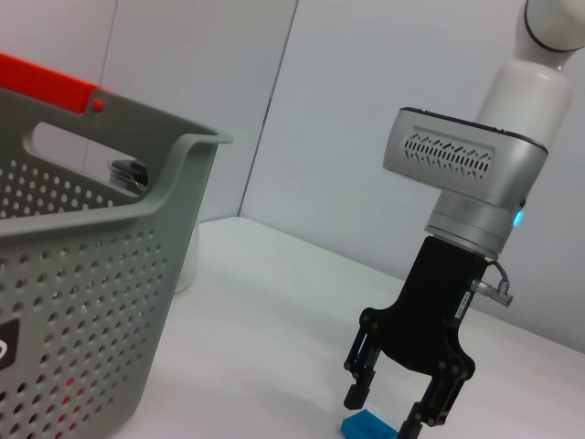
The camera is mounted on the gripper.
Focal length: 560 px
Q1. Report the depth value at pixel x=444, y=280. (Unit: mm) Roughly is fine. Digits only.
A1. 368

Q2. Which is nearer to the camera, would you say: pixel x=390, y=384 or pixel x=159, y=172?
A2. pixel x=159, y=172

Q3. What distance is pixel x=517, y=389 from the camera at, in mm? Roughly is fine. Digits only.
A3. 602

Q4. What's the difference between how far pixel x=340, y=84 is and how far pixel x=397, y=396 is from the camera, in mm? Roughly is fine. Digits only.
A4. 375

Q5. How far back from the lens is pixel x=378, y=254, in mm? Roughly is fine. Digits only.
A5. 892

Q6. how far apart pixel x=517, y=389 and pixel x=340, y=84
(Unit: mm) Roughly is fine. Digits only.
A6. 510

Q7. need distance pixel x=159, y=172 to pixel x=390, y=384
(Unit: mm) Roughly is fine. Digits only.
A7. 300

Q8. how far is pixel x=397, y=396 from pixel x=444, y=280 in real life
(Unit: mm) Roughly is fine. Digits only.
A8. 180

